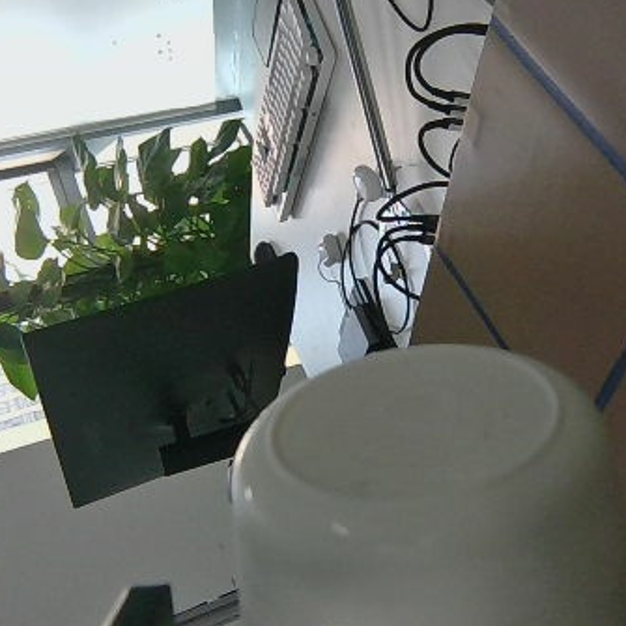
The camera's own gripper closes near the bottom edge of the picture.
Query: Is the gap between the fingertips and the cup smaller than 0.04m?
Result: Yes.
